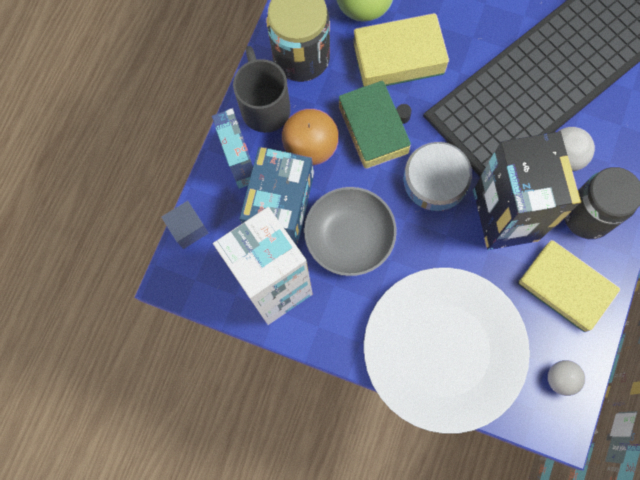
Work out how far pixel 444,374 is from the camera's viewpoint.
Pixel 444,374 sits about 90.1 cm away.
Work out whether the box seen at 525,190 or pixel 308,333 is the more distant one.
Pixel 308,333 is deeper.
Give me the depth of pixel 424,171.
The camera is 93.4 cm from pixel 424,171.
How far into the scene is the can seen at 437,176, counting from the camera?
Roughly 93.2 cm.
Which one's further back, pixel 94,396 or pixel 330,216?
It would be pixel 94,396.
